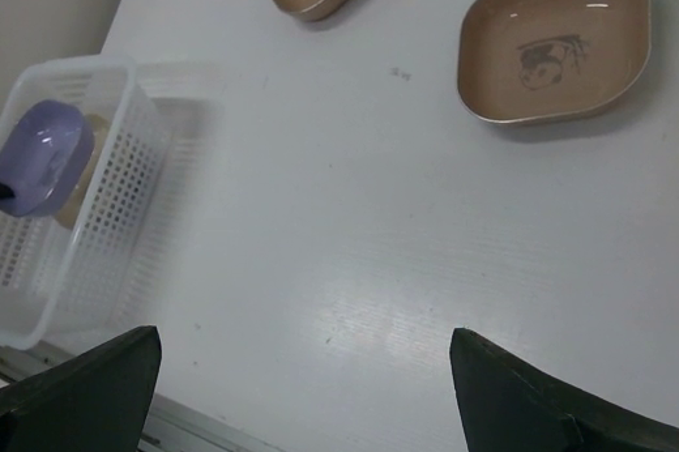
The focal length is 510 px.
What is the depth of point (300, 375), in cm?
47.7
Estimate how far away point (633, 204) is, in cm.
37.6
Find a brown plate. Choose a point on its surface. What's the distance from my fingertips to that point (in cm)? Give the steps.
Where the fingertips would meet: at (302, 340), depth ≈ 14.9 cm
Brown plate: at (555, 39), depth ≈ 43.8 cm
Forward = object depth − fingertip depth = 43.8 − 14.9 = 28.9 cm
Right of the fingertips ≈ 20.7 cm
Down from the fingertips ≈ -22.2 cm
Straight-line distance = √(forward² + right² + down²) = √(28.9² + 20.7² + (-22.2)²) = 41.9 cm
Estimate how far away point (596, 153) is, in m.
0.40
